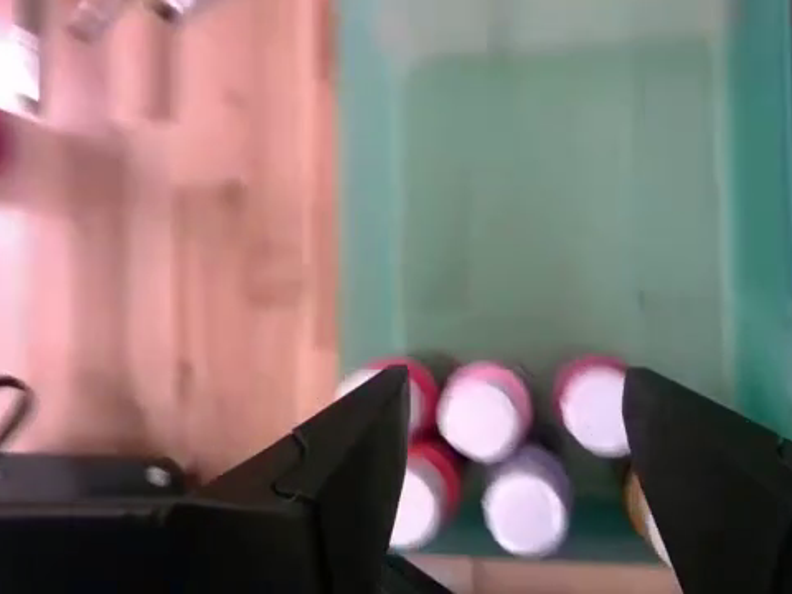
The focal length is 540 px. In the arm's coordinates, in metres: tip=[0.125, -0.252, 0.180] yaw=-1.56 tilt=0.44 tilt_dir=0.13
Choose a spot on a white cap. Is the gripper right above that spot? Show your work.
White cap: at (589, 398)
Going straight down, the gripper lands at: (505, 372)
Gap right in the picture: about 0.028 m
Gap up in the picture: about -0.008 m
Picture right, in the arm's axes = (cos(yaw), sin(yaw)) = (cos(-1.56), sin(-1.56)) = (0.011, -1.000)
Picture up, in the arm's axes = (-sin(yaw), cos(yaw)) = (1.000, 0.011)
Move = gap right * picture right + gap up * picture up = 0.028 * (0.011, -1.000) + (-0.008) * (1.000, 0.011) = (-0.008, -0.028) m
Goal = tip + move = (0.125, -0.252) + (-0.008, -0.028) = (0.117, -0.280) m
Length of the move = sqrt((-0.008)^2 + (-0.028)^2) = 0.029 m
Lined up (within 0.02 m)? 0.029 >= 0.02, so no
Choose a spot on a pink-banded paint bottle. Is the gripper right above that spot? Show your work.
Pink-banded paint bottle: at (429, 502)
Going straight down, the gripper lands at: (505, 372)
Gap right in the picture: about -0.027 m
Gap up in the picture: about -0.044 m
Picture right, in the arm's axes = (cos(yaw), sin(yaw)) = (cos(-1.56), sin(-1.56)) = (0.011, -1.000)
Picture up, in the arm's axes = (-sin(yaw), cos(yaw)) = (1.000, 0.011)
Move = gap right * picture right + gap up * picture up = -0.027 * (0.011, -1.000) + (-0.044) * (1.000, 0.011) = (-0.044, 0.027) m
Goal = tip + move = (0.125, -0.252) + (-0.044, 0.027) = (0.081, -0.225) m
Length of the move = sqrt((-0.044)^2 + 0.027^2) = 0.052 m
Lined up (within 0.02 m)? 0.052 >= 0.02, so no
